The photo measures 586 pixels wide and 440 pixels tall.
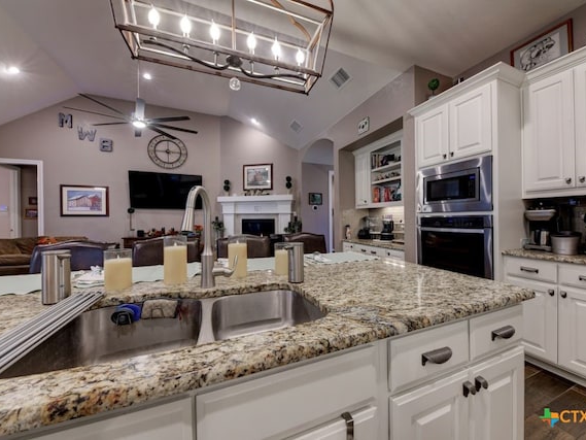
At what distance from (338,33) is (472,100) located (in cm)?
139

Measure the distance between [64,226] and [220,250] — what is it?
16.9 ft

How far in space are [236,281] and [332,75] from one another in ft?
11.0

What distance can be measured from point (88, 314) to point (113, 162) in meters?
6.07

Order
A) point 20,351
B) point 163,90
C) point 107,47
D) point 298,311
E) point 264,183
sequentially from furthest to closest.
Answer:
1. point 264,183
2. point 163,90
3. point 107,47
4. point 298,311
5. point 20,351

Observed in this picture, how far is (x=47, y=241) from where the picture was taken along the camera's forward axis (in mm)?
4487

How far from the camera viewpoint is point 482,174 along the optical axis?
2021 millimetres

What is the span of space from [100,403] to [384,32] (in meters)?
3.00

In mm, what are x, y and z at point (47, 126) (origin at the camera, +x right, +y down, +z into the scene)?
(-4882, -1875, 5400)

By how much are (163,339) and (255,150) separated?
19.9 ft

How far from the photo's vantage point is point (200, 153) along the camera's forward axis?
6.41 metres

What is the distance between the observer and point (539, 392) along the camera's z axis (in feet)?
5.34

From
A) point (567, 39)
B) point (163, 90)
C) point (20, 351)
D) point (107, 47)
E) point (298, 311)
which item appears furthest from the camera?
point (163, 90)

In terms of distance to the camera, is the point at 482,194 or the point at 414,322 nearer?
the point at 414,322

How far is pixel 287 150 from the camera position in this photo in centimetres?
661

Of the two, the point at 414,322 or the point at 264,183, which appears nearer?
the point at 414,322

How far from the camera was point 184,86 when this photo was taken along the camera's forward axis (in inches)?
200

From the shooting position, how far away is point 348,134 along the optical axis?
3934 millimetres

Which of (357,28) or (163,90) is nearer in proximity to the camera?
(357,28)

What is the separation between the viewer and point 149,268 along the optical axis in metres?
1.57

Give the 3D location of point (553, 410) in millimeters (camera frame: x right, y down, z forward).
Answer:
(1556, 1135, 1474)

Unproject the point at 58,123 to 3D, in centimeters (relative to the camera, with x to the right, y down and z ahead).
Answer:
(-474, -196, 546)

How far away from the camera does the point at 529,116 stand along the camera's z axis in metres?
1.99
